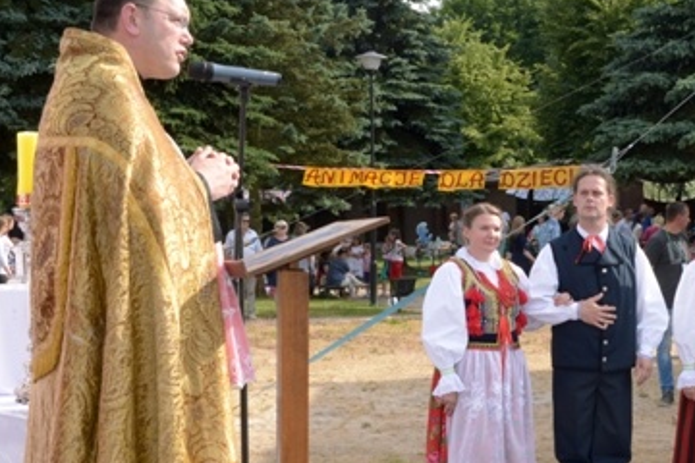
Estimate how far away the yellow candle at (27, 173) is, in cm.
487.7
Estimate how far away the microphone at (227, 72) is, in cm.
424.6
